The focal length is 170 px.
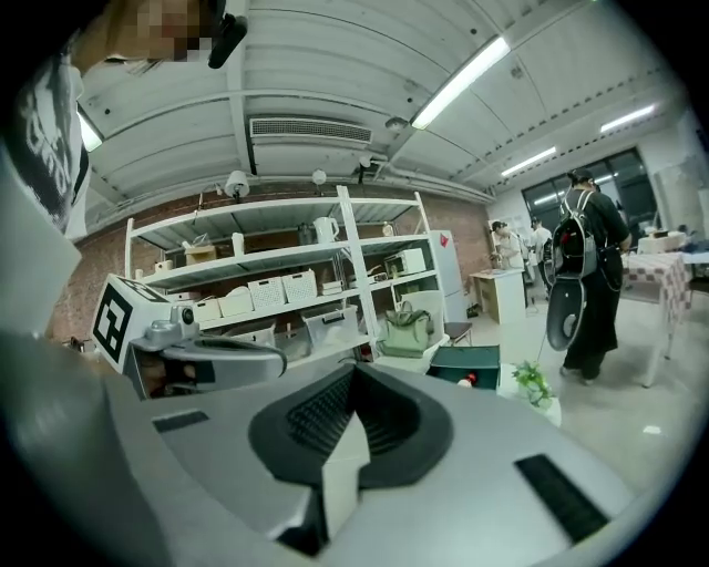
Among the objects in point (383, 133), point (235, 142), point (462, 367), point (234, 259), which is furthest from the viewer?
point (383, 133)

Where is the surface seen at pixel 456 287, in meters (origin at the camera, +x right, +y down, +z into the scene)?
(1.339, 0.116, 1.967)

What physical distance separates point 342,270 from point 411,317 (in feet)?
3.235

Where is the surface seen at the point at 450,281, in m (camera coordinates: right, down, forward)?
(1.204, 0.043, 1.915)

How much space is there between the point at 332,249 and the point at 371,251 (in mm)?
838

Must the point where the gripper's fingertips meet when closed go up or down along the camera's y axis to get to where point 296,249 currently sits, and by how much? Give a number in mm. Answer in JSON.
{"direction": "up", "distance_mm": 271}

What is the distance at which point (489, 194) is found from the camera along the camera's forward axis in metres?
3.423

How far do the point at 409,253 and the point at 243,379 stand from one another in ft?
5.724

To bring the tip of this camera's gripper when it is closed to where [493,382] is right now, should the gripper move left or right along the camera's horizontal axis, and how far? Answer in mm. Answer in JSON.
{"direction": "right", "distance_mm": 445}

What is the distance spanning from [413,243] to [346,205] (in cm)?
104.8

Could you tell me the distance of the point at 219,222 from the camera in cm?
116.0

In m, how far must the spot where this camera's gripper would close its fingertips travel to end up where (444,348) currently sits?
0.672

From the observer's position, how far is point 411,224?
102.18 inches

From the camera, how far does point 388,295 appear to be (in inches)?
87.75

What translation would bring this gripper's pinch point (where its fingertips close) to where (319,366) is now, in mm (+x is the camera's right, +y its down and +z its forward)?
(-384, 952, 1661)

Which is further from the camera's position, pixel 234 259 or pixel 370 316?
pixel 370 316

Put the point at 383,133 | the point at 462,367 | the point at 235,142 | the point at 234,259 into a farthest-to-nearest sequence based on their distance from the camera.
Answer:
the point at 383,133
the point at 235,142
the point at 234,259
the point at 462,367

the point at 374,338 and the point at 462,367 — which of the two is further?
the point at 374,338

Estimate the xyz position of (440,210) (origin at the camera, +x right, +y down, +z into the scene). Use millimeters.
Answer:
(1701, -1327, 2942)

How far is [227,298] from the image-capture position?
103.1cm

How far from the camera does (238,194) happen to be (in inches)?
45.72

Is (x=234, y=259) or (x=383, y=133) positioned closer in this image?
(x=234, y=259)

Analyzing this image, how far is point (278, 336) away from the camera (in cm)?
109.1

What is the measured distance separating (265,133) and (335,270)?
158.9 cm

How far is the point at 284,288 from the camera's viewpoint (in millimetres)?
1239

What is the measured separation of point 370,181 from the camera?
2.216m

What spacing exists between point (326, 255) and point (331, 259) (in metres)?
0.341
